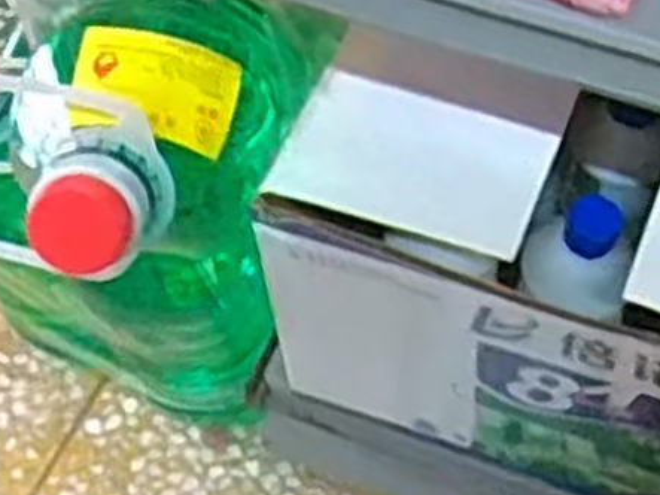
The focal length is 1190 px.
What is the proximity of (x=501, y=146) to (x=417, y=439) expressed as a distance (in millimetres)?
231

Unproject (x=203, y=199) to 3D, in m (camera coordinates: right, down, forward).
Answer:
(-0.077, -0.030, 0.738)

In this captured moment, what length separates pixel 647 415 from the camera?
0.613 metres

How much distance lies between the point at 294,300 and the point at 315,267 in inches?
2.03

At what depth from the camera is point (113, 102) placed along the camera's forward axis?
0.519 metres

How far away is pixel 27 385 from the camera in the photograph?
96.9 cm

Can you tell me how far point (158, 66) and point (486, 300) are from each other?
0.190 meters

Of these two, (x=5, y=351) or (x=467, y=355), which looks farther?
(x=5, y=351)

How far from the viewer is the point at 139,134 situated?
1.693 ft

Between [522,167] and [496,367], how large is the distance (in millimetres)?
116

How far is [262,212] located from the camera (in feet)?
1.925

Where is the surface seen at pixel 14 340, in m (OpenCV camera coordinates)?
(-0.249, 0.072, 0.990)

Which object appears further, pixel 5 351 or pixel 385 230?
pixel 5 351

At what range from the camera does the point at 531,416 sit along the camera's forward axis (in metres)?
0.669

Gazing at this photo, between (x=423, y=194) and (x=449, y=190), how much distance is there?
0.51 inches

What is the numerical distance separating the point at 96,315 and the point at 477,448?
0.267 m

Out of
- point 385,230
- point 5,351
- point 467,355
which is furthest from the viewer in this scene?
point 5,351

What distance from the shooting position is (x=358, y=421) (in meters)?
0.760

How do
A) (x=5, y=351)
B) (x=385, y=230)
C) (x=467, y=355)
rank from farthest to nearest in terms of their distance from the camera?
(x=5, y=351), (x=467, y=355), (x=385, y=230)

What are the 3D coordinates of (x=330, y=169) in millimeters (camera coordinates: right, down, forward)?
(0, -39, 590)

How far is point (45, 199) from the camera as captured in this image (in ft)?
1.655

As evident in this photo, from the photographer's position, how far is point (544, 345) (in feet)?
1.919
